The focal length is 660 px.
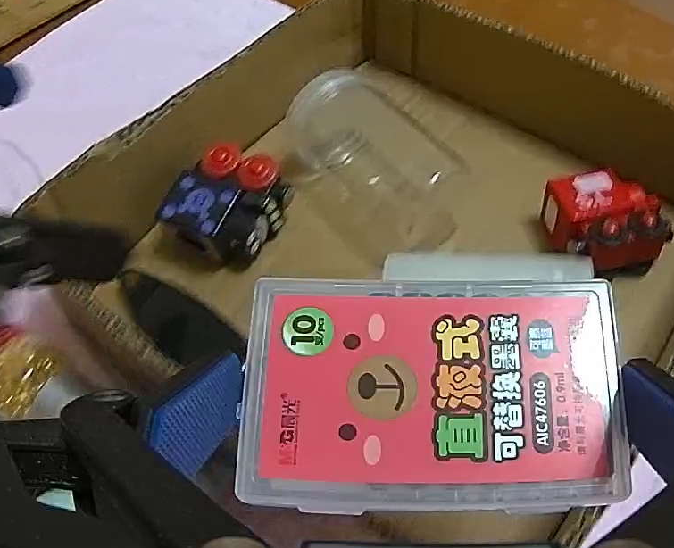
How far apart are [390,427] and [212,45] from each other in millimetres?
383

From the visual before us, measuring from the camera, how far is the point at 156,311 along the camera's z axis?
11.69 inches

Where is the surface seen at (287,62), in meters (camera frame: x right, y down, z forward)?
(-0.029, -0.116, 0.355)

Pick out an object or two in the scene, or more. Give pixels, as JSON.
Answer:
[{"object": "clear ink-refill case", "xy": [436, 392]}]

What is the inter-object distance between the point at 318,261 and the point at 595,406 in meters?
0.204

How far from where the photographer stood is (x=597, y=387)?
0.127 m

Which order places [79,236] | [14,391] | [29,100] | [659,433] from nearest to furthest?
1. [659,433]
2. [79,236]
3. [14,391]
4. [29,100]

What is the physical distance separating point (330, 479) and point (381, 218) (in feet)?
0.696

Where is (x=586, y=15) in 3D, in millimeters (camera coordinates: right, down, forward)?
(188, -196, 452)

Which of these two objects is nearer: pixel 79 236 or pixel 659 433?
pixel 659 433

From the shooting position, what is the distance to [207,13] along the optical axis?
0.471 m

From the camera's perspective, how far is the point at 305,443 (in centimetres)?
13.0

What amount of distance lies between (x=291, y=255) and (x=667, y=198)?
0.203 m

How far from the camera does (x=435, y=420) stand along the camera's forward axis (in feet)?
0.421

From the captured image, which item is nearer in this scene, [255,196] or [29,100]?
[255,196]

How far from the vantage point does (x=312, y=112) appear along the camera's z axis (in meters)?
0.320

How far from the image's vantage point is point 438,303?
139mm

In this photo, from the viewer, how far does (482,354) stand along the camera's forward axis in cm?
13.3
